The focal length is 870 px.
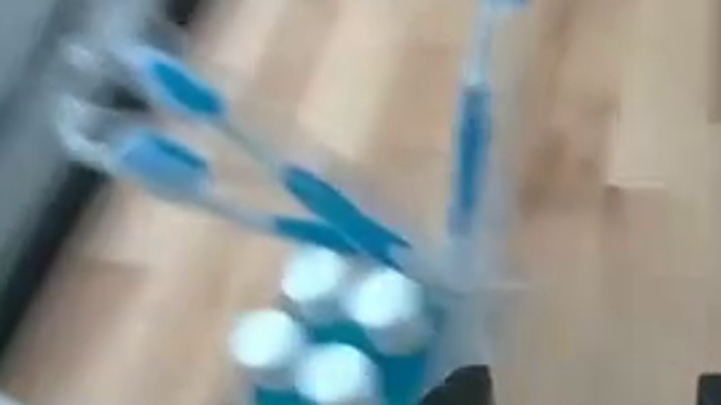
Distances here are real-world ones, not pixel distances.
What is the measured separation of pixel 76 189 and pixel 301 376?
0.247 metres

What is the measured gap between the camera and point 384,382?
0.975ft

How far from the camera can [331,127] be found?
0.490 metres

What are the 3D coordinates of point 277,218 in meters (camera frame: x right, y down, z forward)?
(-0.027, 0.006, 0.312)

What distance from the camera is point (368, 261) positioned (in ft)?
1.035

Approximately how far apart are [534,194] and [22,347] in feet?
0.863

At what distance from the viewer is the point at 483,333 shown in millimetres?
386

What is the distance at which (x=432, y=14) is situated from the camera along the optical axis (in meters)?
0.523

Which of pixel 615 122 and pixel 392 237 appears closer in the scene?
pixel 392 237

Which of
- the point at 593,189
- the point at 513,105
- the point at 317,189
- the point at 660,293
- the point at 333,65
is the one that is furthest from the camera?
the point at 333,65

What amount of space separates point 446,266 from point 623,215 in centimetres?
12.2

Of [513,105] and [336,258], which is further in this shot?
[513,105]

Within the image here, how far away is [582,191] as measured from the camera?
1.367 ft

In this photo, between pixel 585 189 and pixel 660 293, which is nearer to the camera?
pixel 660 293

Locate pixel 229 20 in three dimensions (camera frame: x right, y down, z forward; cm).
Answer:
(-7.8, -11.2, 57.0)

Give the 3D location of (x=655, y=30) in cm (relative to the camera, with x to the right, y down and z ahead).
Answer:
(16.3, -9.5, 46.5)

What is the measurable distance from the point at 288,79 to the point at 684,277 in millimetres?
260

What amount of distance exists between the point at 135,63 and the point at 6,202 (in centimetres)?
28.5

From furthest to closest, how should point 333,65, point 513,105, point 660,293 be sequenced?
point 333,65
point 513,105
point 660,293

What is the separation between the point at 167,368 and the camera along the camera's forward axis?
0.425 metres

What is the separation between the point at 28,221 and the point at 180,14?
164 mm

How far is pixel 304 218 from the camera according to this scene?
12.44 inches

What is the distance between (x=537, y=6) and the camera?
1.648 feet
